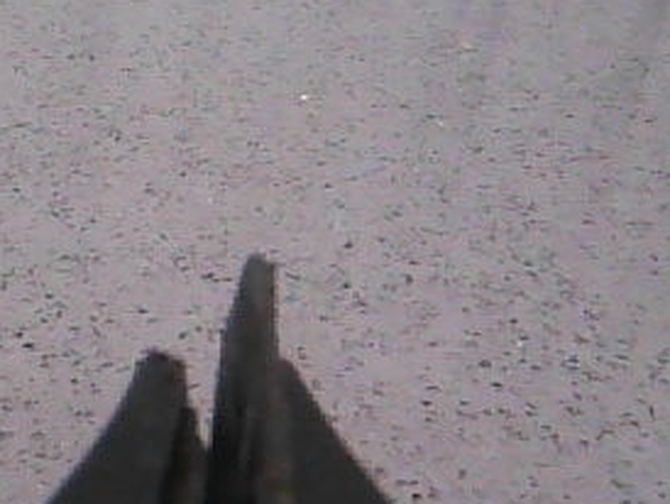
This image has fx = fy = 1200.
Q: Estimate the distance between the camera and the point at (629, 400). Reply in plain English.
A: Looking through the camera, the point at (629, 400) is about 26.9 centimeters away.
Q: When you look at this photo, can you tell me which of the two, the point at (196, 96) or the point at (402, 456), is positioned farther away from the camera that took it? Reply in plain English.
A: Looking at the point at (196, 96) and the point at (402, 456), the one further back is the point at (196, 96).
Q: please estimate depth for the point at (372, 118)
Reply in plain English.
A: From the look of it, the point at (372, 118) is 38.2 centimeters from the camera.
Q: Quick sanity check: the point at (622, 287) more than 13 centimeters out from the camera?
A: Yep
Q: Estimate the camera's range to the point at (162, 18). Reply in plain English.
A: Measured from the camera, the point at (162, 18) is 44.2 centimeters away.
